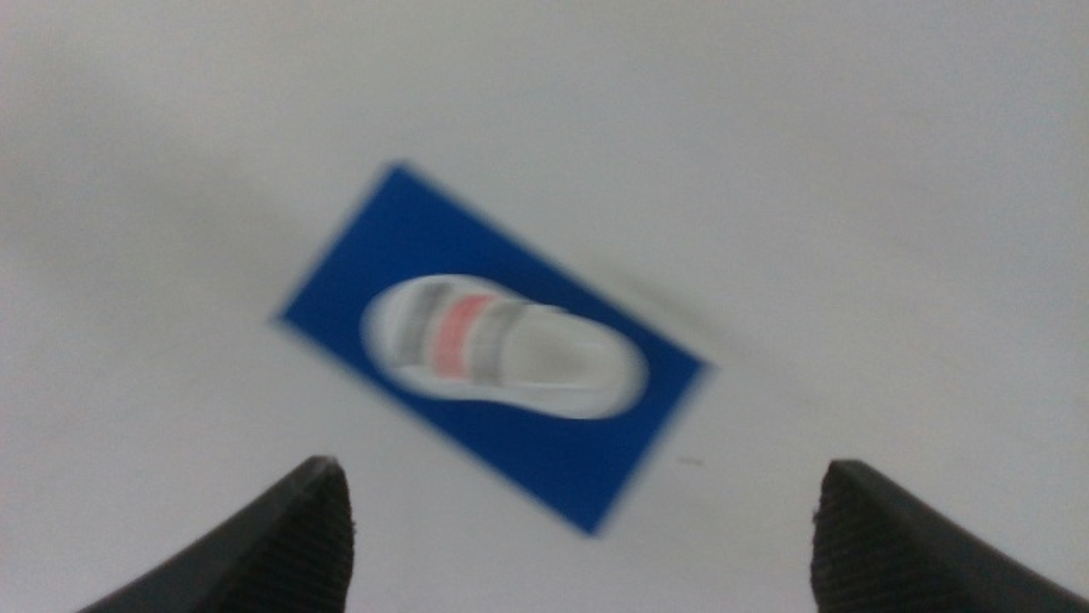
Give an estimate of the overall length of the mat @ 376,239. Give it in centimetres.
19.1
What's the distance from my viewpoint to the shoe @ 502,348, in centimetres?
35.8
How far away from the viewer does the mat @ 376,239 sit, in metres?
0.398
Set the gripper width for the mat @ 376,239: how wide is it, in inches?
3.9
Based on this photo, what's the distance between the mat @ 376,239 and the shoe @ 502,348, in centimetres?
9.5
